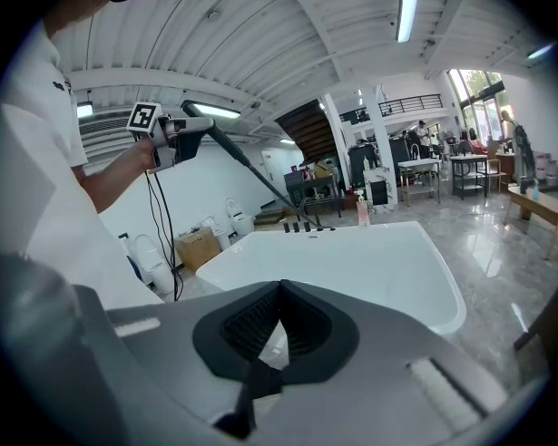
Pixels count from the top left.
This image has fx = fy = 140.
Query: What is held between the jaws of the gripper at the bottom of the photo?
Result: Nothing that can be seen
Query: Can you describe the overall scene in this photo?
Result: A wide-angle view shows a large indoor space with a corrugated ceiling, bright strip lights and a shiny grey floor. A big white tub sits in the middle, and a person in a white top on the left holds a handheld device with a black-and-white marker on it. Tables, chairs and a balcony railing can be seen in the background.
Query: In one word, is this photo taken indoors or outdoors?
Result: Indoors
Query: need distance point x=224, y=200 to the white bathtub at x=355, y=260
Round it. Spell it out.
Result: eleven feet
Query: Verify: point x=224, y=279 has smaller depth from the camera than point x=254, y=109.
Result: yes
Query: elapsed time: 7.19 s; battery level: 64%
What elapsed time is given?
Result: The elapsed time given is 7.19 s.
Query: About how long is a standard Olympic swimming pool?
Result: A standard Olympic swimming pool is 50 metres long.
